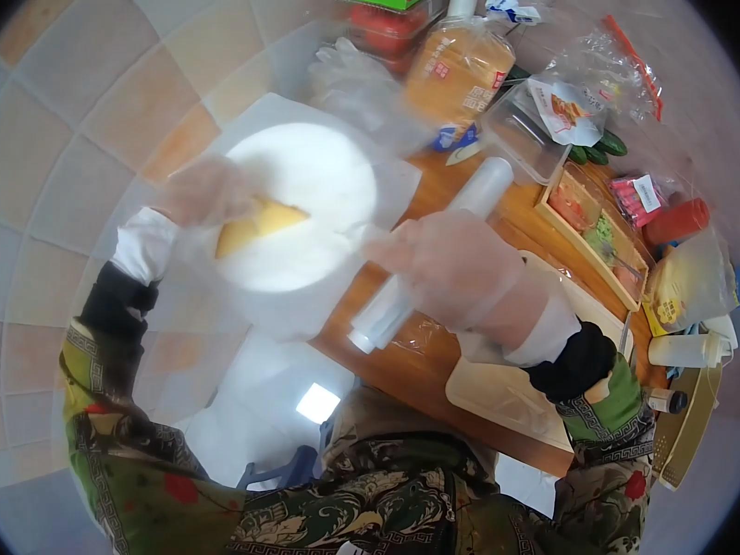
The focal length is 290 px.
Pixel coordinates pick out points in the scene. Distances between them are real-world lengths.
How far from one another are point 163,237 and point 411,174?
0.31 meters

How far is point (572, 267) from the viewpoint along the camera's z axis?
0.37 metres

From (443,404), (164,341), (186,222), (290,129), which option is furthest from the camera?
(164,341)

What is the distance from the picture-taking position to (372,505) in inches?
7.43

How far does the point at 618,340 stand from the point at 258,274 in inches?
23.52

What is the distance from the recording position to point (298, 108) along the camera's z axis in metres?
0.39

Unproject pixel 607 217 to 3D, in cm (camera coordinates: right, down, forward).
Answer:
(41.6, -10.8, 36.0)

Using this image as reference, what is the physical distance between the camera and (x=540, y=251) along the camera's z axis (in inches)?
14.66

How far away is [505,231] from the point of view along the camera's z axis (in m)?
0.37

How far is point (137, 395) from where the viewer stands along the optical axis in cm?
48.3

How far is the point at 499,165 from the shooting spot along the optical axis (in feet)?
1.15

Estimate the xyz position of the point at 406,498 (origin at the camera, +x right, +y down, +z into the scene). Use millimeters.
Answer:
(37, 201, 201)

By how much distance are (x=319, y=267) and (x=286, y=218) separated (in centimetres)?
8.7

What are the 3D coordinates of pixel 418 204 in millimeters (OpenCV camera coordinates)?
(70, -104, 397)

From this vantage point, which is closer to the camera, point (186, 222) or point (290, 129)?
point (186, 222)

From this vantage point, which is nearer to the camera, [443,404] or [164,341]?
[443,404]

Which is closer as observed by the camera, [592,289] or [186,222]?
[186,222]

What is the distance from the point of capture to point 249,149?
37.6 centimetres

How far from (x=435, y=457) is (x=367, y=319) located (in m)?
0.22

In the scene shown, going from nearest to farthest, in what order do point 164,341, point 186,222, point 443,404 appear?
1. point 186,222
2. point 443,404
3. point 164,341

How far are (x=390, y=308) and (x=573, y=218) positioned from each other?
1.048ft

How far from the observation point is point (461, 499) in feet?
0.68

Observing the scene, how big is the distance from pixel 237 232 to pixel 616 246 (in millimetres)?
621
